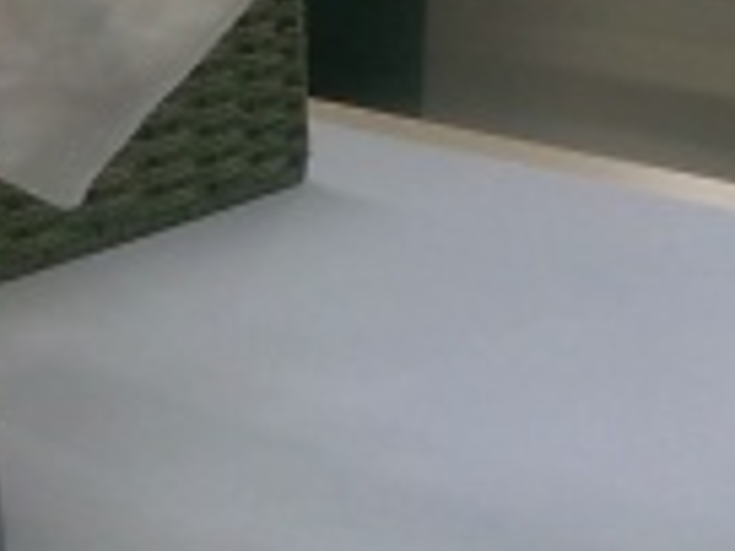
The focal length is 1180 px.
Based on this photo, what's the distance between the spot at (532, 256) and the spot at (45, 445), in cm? 19.4 cm
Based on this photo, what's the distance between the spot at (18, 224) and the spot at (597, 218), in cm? 21.7 cm
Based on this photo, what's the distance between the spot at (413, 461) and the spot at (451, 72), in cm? 160.3 cm
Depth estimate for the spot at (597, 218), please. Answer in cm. 46.8 cm
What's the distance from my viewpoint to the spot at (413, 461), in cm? 30.0 cm
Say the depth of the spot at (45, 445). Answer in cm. 31.8 cm
